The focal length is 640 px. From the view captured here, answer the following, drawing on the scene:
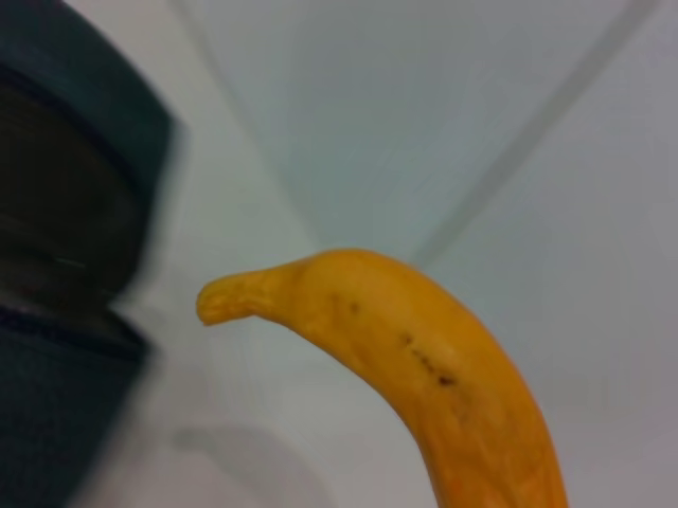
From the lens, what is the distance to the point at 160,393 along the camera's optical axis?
375 mm

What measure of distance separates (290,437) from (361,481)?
0.056 metres

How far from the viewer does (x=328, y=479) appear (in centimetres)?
40.2

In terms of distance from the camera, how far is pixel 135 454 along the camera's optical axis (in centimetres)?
34.3

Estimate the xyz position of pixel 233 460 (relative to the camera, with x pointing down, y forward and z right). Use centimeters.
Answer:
(11.9, 37.3, -6.5)

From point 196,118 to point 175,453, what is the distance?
323 mm

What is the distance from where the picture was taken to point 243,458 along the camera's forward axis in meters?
0.377

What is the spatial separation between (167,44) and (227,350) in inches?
13.04

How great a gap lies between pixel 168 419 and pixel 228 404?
1.57 inches

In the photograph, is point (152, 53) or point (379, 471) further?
point (152, 53)

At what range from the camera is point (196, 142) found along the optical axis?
55.6 centimetres

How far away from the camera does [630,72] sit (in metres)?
0.305

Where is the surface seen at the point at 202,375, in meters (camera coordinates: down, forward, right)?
(0.074, 0.399, -0.089)

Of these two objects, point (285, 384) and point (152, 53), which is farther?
point (152, 53)

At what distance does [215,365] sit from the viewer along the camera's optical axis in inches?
16.08

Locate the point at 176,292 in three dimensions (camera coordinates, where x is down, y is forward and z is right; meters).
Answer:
(0.024, 0.431, -0.114)

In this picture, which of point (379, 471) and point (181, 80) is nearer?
point (379, 471)

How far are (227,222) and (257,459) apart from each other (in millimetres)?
195

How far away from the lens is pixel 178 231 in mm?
469

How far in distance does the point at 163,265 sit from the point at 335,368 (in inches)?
5.57

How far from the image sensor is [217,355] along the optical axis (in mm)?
415
